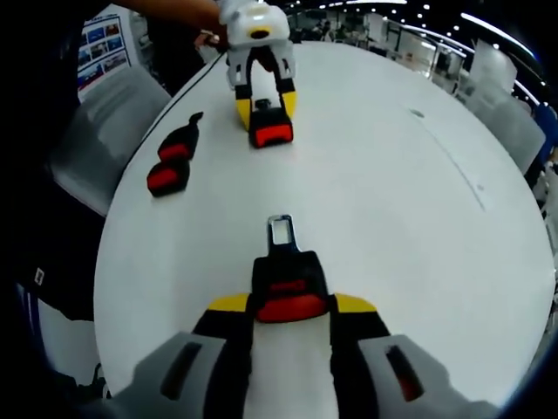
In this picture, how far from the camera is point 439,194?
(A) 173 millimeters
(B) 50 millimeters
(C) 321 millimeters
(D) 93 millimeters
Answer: A
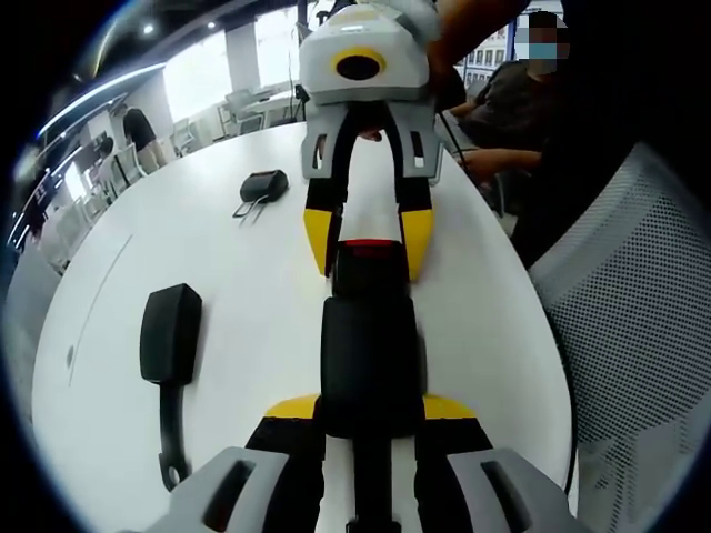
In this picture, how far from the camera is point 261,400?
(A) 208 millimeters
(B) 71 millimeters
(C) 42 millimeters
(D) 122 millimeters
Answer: D
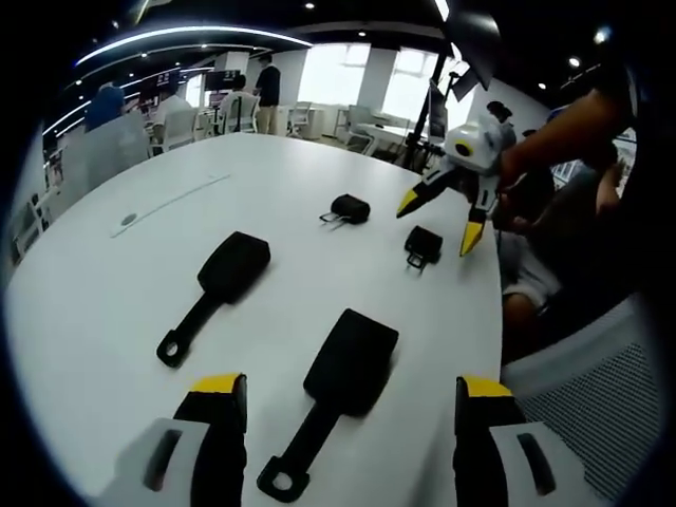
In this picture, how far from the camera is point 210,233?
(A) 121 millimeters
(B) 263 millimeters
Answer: B
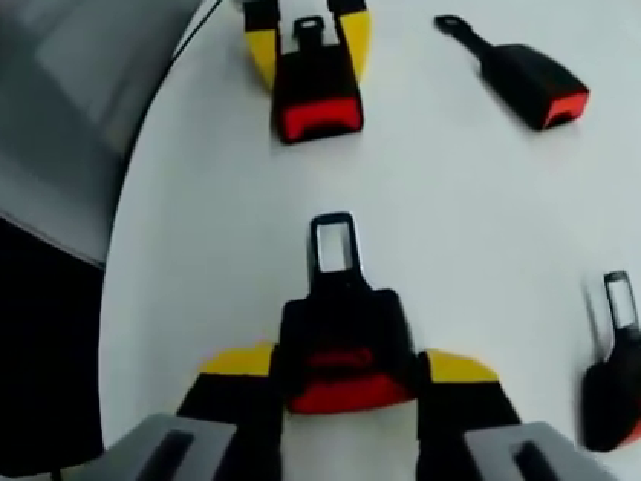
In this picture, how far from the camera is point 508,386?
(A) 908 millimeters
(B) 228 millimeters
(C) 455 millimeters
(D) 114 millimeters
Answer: D
